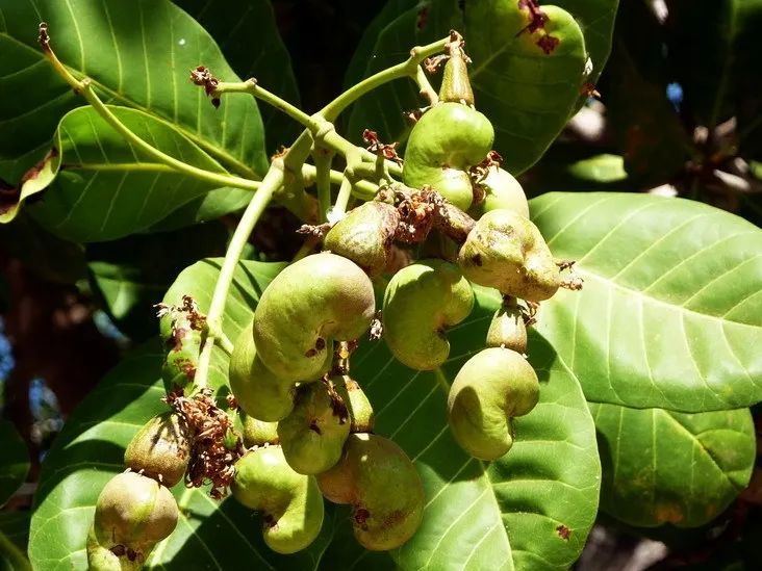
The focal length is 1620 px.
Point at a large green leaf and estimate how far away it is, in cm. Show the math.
Position in the image: (104, 461)
Endpoints: (58, 436), (312, 567)
Size in the image = sqrt((312 - 58)**2 + (567 - 436)**2) = 286 px
True size ~ 8.9 cm
Distance = focal length * true size / size in the image = 1620 * 8.9 / 286 = 50.4 cm
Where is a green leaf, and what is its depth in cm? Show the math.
Position in the image: (479, 489)
Endpoints: (383, 343), (568, 566)
Size in the image = sqrt((568 - 383)**2 + (566 - 343)**2) = 290 px
True size ~ 9.0 cm
Distance = focal length * true size / size in the image = 1620 * 9.0 / 290 = 50.3 cm
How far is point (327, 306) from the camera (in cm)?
39.7
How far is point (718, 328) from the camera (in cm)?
51.9
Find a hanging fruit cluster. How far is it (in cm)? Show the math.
Position in the image: (322, 341)
Endpoints: (138, 566), (517, 183)
Size in the image = sqrt((517 - 138)**2 + (566 - 183)**2) = 539 px
True size ~ 14.3 cm
Distance = focal length * true size / size in the image = 1620 * 14.3 / 539 = 43.0 cm
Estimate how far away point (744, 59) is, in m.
0.709
